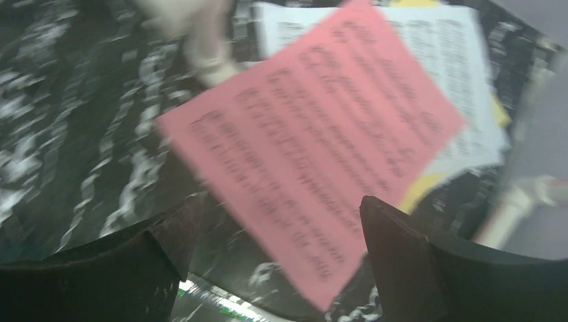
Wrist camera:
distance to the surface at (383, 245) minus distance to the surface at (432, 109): -23.9 cm
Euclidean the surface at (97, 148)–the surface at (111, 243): 23.5 cm
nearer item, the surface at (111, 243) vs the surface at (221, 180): The surface at (111, 243)
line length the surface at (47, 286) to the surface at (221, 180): 17.8 cm
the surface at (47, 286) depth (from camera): 5.7 cm
